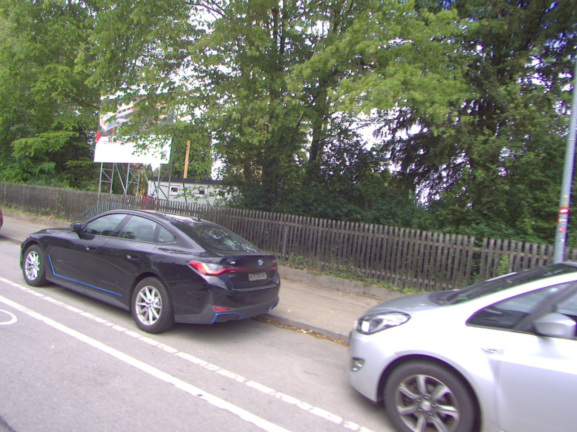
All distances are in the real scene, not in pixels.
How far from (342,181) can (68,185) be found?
13759 mm

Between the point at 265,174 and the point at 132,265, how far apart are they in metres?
7.57

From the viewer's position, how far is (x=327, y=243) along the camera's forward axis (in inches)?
320

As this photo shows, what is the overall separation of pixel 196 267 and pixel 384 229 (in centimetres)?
472

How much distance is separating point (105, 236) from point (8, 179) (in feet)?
52.3

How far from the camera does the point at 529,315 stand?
257 centimetres

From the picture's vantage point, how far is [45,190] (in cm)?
1436

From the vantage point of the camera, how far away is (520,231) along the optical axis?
7741 mm

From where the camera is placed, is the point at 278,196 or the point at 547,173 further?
the point at 278,196

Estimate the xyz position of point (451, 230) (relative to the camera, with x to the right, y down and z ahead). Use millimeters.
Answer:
(3384, 295, 7542)

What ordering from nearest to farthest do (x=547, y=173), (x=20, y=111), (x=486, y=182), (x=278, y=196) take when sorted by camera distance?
(x=547, y=173)
(x=486, y=182)
(x=278, y=196)
(x=20, y=111)

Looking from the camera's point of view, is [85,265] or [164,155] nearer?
[85,265]

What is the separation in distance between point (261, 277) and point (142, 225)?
179cm

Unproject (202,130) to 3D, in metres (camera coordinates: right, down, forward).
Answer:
(-1.99, -1.89, 8.18)

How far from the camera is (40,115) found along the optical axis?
1989 cm

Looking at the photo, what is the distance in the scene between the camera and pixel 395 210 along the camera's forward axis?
8063mm

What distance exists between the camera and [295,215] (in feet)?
30.2

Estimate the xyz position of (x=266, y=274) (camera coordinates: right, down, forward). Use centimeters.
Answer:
(-30, 75, 475)

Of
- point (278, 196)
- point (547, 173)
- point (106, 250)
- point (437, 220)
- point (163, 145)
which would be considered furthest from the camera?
point (163, 145)

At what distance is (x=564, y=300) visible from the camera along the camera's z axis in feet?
8.23

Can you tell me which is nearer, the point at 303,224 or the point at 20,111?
the point at 303,224

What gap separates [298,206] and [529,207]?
15.9ft

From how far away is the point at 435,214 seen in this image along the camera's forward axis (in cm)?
921
